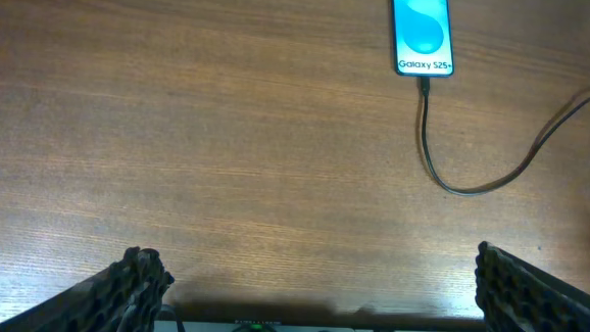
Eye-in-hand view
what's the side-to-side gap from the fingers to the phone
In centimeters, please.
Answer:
right by 12.7
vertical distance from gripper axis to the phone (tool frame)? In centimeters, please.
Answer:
up by 4.6
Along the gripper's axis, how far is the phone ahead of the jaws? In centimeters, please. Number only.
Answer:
39.4
